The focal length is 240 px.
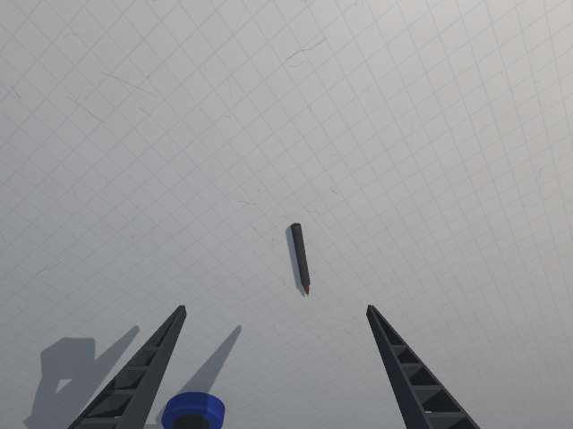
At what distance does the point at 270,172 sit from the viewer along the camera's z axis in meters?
0.227

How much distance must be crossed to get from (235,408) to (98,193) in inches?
14.74

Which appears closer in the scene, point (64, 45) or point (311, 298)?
point (64, 45)

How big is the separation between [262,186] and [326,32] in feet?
0.439

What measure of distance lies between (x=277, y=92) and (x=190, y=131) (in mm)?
83

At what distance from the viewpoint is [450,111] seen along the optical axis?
0.213 metres

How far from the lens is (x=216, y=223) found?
0.809 feet

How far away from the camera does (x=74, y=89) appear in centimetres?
19.2

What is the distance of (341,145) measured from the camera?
221 millimetres

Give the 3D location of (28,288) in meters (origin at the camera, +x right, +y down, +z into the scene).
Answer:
(-0.287, 0.082, 0.267)

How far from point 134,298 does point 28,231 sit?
0.121 meters

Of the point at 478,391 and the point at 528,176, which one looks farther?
the point at 478,391

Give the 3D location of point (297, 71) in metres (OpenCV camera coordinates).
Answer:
(0.009, -0.116, 0.195)

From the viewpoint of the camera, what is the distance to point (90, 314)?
287 millimetres

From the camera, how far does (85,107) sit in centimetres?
19.8

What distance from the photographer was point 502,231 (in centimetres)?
26.9

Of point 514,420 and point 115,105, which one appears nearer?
point 115,105
